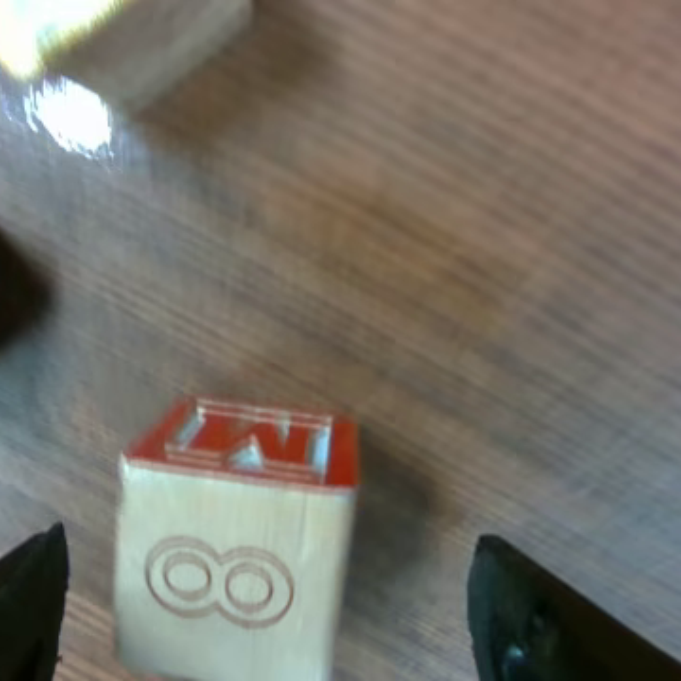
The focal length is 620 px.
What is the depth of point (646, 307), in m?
0.094
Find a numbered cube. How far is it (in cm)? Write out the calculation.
Location: (239, 473)
Edge pixels: (117, 529), (346, 556)
Apparent span = sqrt((346 - 117)^2 + (556 - 529)^2) = 231 px
Real span: about 2.9 cm
Depth = focal length * real span / apparent span = 620 * 2.9 / 231 = 7.8 cm
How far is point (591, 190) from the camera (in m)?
0.092
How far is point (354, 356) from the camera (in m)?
0.101
